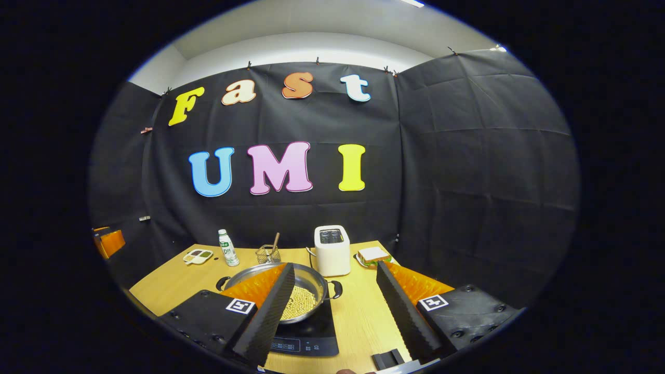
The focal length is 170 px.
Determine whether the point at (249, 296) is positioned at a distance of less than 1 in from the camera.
No.
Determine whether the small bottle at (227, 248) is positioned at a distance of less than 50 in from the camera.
Yes.
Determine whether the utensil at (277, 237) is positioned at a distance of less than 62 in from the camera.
Yes.
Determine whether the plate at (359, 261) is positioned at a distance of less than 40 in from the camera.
Yes.
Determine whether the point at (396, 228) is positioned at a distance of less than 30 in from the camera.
No.
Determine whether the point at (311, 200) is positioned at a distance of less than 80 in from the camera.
Yes.
